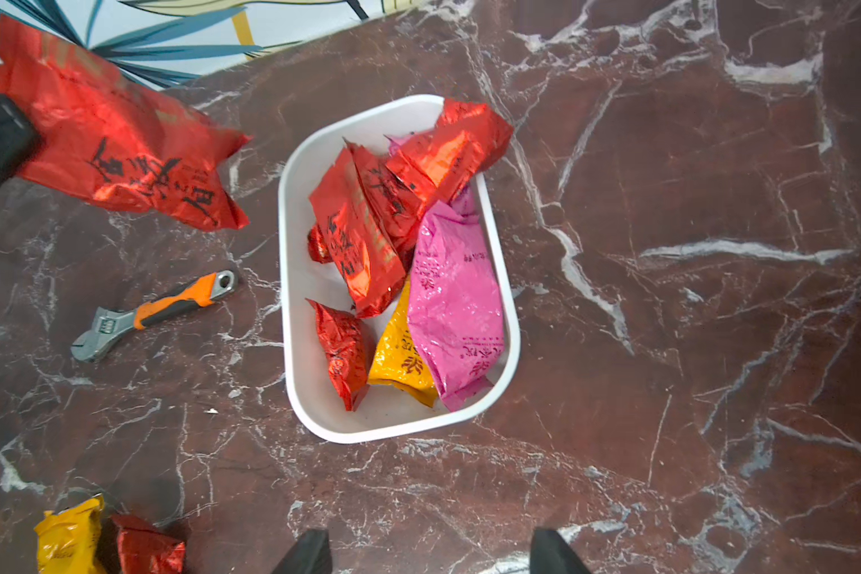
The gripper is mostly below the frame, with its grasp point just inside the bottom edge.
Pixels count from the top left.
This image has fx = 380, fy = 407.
The approach depth from the fingertips to the orange-handled wrench at (x=154, y=312) is about 29.0 centimetres.
The approach depth from the fingertips to the red tea bag at (x=119, y=157) is about 10.4 centimetres.
The approach depth from the fingertips to the white storage box at (x=295, y=350) is about 17.7 centimetres.
Compared with the jaws, the white storage box at (x=295, y=350) is off to the left.
On the wrist cam picture, the red tea bag at (x=119, y=157) is away from where the fingers aim, vertically, by 7.8 centimetres up.
